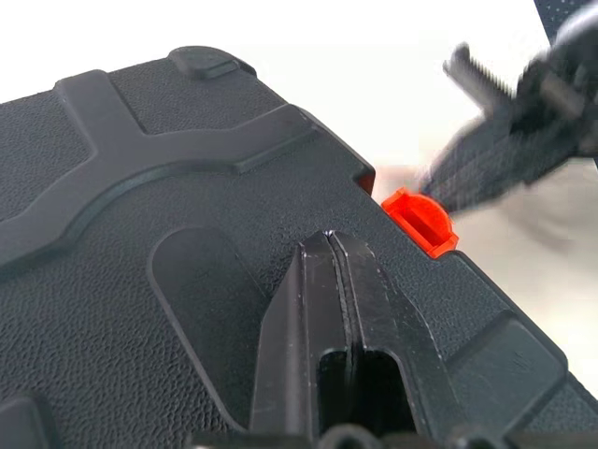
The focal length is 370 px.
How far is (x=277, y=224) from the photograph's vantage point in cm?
10.9

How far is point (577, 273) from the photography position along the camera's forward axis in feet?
0.555

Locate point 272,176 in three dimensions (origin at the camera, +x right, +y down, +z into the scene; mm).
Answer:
(-8, -17, 120)

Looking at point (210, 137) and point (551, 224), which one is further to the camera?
point (551, 224)

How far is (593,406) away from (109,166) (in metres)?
0.147

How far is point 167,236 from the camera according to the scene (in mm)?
101

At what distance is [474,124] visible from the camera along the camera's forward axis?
0.518 ft

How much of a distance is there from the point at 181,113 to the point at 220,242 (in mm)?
60

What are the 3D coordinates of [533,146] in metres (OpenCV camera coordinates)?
(0.098, -0.034, 0.152)

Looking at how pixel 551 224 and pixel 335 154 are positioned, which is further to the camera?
pixel 551 224

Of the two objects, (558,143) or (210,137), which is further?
(558,143)

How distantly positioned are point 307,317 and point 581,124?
152 mm

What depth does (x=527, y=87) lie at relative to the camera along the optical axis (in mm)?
159

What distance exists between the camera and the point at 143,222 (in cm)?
10.3

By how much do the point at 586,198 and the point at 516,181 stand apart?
0.253 ft

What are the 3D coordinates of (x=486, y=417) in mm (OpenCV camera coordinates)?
(44, 44, 85)

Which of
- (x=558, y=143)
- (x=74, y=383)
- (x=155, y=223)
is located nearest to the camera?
(x=74, y=383)

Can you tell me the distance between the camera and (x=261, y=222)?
109mm

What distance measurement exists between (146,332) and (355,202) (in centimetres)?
7.0

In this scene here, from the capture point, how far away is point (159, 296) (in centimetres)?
9.0

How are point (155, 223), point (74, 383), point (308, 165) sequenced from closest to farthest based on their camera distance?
point (74, 383) < point (155, 223) < point (308, 165)

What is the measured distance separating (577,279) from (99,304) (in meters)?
0.194

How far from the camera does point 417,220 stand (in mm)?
126
